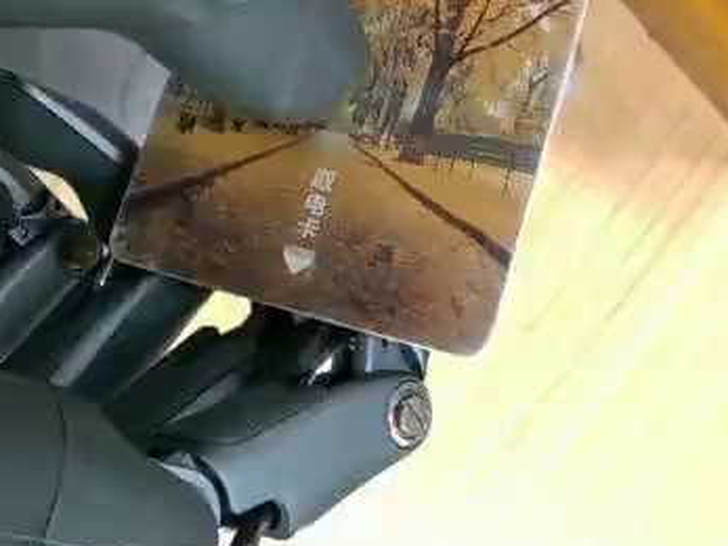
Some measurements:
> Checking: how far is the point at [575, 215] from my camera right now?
26 centimetres
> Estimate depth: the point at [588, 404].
28 centimetres
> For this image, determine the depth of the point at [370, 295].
12 centimetres
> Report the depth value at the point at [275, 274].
13 centimetres
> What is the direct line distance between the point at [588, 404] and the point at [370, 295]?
17 centimetres
